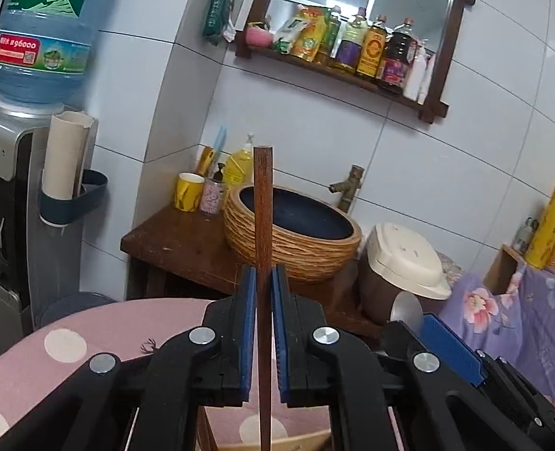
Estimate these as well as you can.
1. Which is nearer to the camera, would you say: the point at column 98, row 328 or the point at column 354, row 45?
The point at column 98, row 328
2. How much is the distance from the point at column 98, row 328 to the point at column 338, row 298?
Around 567 mm
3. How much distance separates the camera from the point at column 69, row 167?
Around 532 mm
